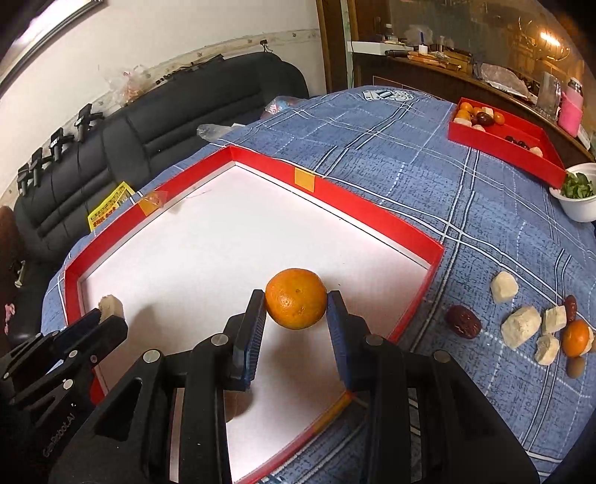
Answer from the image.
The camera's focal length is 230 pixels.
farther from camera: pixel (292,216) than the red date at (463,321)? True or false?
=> true
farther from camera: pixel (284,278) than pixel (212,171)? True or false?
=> false
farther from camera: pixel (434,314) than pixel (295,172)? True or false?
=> false
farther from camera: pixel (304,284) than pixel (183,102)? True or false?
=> false
